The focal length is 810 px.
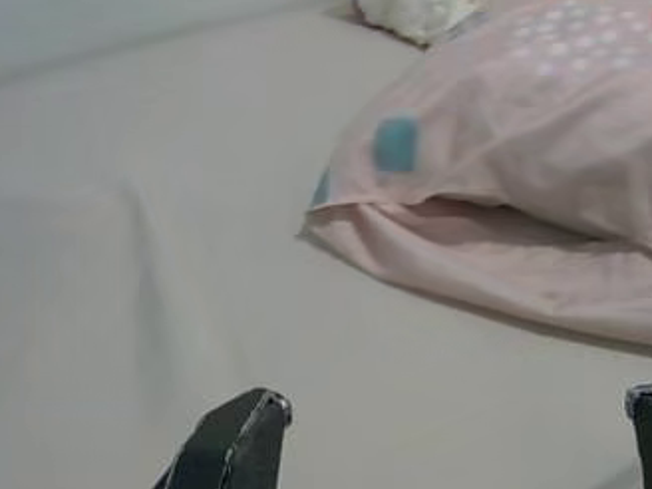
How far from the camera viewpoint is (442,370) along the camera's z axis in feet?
1.710

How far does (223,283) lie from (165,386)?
10.3 centimetres

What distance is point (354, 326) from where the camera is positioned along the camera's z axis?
0.559m

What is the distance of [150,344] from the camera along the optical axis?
0.578m

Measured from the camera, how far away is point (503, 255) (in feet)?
1.909

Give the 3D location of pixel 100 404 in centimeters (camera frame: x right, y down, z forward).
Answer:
(-15.3, 10.9, 54.4)

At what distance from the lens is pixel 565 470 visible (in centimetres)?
45.9

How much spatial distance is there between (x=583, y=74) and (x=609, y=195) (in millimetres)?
90

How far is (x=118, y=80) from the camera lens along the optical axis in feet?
3.105

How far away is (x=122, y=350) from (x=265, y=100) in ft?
1.210

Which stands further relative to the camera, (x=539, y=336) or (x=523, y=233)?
(x=523, y=233)

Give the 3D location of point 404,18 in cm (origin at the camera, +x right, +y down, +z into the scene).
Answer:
(9.2, -25.9, 93.9)

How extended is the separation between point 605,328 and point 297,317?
0.217 meters

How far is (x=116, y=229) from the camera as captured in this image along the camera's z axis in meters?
0.700

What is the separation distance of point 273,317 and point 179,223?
0.155 m

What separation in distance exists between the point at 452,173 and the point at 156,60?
0.519 meters

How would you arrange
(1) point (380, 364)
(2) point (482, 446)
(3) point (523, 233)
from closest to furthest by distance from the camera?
(2) point (482, 446) < (1) point (380, 364) < (3) point (523, 233)

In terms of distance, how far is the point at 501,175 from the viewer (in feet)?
1.874

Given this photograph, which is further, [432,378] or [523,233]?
[523,233]

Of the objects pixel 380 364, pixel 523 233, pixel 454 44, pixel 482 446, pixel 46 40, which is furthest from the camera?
pixel 46 40

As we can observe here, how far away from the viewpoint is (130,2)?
1.013 metres

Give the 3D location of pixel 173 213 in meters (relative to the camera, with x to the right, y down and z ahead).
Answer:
(-0.130, -0.025, 0.702)

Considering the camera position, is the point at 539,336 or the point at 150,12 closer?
the point at 539,336
